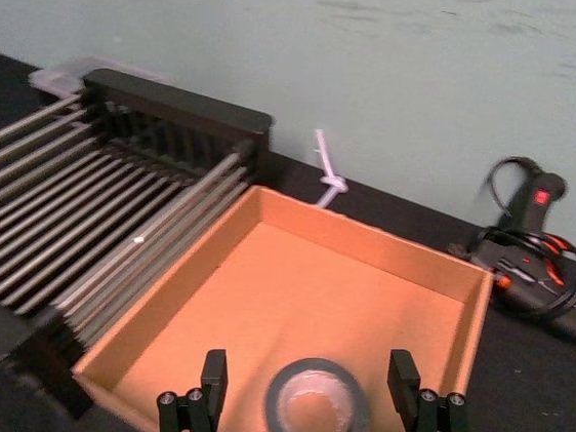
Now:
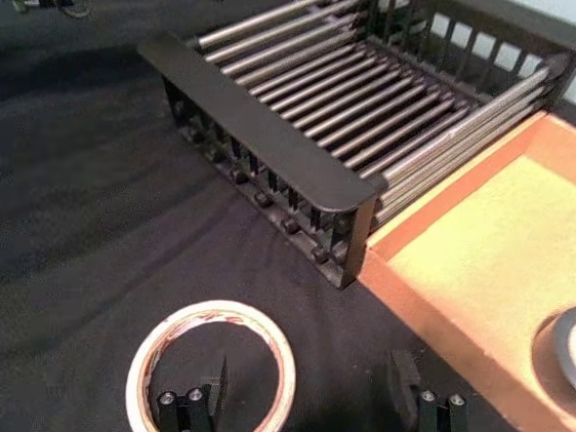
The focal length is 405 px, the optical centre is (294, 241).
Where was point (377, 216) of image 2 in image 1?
[79, 340]
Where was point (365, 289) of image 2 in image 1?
[104, 412]
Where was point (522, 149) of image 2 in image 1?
[255, 217]
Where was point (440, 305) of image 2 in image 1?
hidden
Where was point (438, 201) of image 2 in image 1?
[161, 298]
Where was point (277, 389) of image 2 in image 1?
out of view
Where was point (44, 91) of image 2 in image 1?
out of view
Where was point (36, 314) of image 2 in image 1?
out of view
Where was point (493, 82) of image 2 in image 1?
hidden
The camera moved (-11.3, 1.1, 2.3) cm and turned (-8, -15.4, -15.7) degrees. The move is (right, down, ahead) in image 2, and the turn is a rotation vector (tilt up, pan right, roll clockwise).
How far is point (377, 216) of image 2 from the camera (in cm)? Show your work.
Same point in image 1: (79, 340)
Lens distortion: small
Corrected for the turn = (79, 340) rotated by (8, 15.4, 15.7) degrees = (196, 235)
Shift in x = 196 - 377 = -181 px
Pixels from centre = 196 - 294 = -98 px
Depth = (focal length * move right - pixels from centre * move ahead) / shift = (405 * (-11.3) - (-98) * 2.3) / (-181) = (-4576.5 - (-225.4)) / (-181) = -4351.1 / (-181) = 24.0 cm
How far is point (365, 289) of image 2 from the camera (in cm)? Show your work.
Same point in image 1: (104, 412)
Lens distortion: small
Corrected for the turn = (104, 412) rotated by (8, 15.4, 15.7) degrees = (202, 301)
Shift in x = 202 - 365 = -163 px
Pixels from centre = 202 - 294 = -92 px
Depth = (focal length * move right - pixels from centre * move ahead) / shift = (405 * (-11.3) - (-92) * 2.3) / (-163) = (-4576.5 - (-211.6)) / (-163) = -4364.9 / (-163) = 26.8 cm
